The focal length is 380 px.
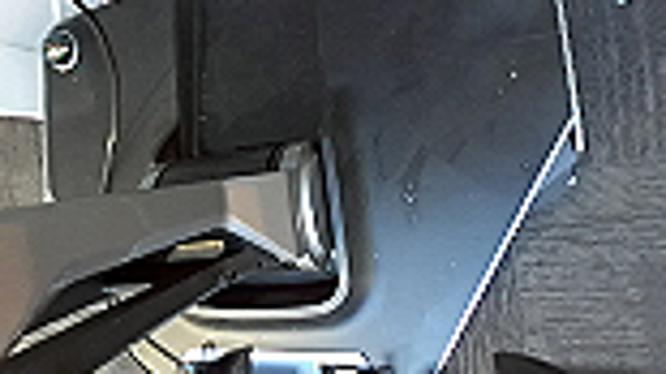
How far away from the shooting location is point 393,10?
1.332 ft

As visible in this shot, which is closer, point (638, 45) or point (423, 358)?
point (423, 358)

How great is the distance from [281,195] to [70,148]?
15.46 inches

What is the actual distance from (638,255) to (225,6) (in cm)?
73.4

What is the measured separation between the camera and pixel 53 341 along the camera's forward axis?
152 mm

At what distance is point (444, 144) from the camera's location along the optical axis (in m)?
0.389

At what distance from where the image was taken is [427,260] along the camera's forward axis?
38.9cm

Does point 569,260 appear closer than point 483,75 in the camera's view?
No

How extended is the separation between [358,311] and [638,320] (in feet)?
1.702

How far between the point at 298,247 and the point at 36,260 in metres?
0.209

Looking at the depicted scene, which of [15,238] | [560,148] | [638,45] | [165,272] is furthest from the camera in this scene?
[638,45]

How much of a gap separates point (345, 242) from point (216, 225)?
0.170m

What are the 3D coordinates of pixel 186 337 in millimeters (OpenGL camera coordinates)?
(-181, -186, -456)

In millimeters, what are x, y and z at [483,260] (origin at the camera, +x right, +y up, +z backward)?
(148, -72, -377)

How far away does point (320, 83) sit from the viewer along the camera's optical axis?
0.452 metres

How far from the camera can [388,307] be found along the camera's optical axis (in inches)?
15.63

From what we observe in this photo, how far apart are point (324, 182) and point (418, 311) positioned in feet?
0.540

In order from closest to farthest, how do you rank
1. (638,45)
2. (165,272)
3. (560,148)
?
(165,272) → (560,148) → (638,45)

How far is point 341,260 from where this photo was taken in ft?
1.282

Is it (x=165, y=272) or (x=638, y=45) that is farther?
(x=638, y=45)

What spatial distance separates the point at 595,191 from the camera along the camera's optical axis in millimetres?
624

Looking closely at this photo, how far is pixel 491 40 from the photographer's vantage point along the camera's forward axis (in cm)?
38.0

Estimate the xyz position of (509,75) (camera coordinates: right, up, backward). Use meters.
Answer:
(0.172, 0.110, -0.375)
